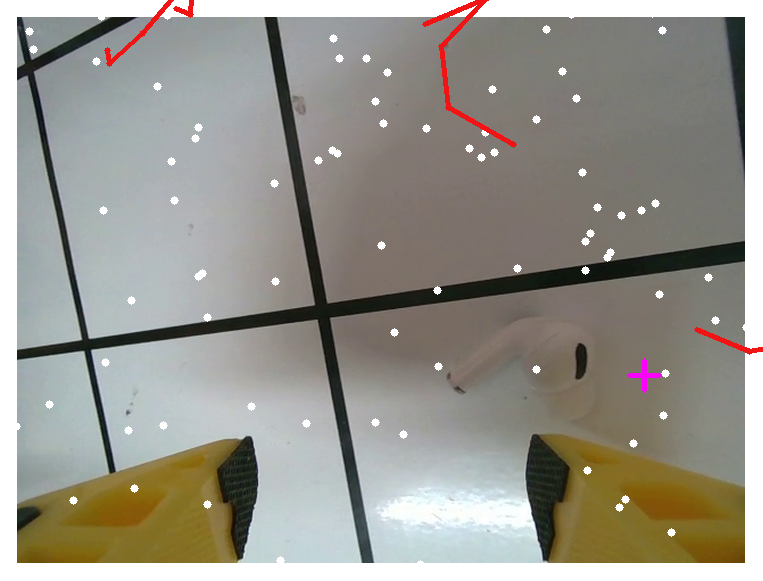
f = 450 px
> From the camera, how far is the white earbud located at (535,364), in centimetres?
10.5
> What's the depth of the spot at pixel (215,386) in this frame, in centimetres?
14.2
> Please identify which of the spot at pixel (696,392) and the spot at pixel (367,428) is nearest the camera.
spot at pixel (696,392)
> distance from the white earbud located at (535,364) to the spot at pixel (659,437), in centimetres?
3.0
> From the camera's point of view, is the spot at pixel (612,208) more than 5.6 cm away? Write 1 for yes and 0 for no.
1
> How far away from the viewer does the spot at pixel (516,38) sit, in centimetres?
9.9
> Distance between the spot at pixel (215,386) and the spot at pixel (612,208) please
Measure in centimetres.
12.2
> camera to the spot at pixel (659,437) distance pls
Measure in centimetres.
9.7
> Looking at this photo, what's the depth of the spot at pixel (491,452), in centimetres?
11.1
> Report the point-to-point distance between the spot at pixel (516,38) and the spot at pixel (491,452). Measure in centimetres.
9.7
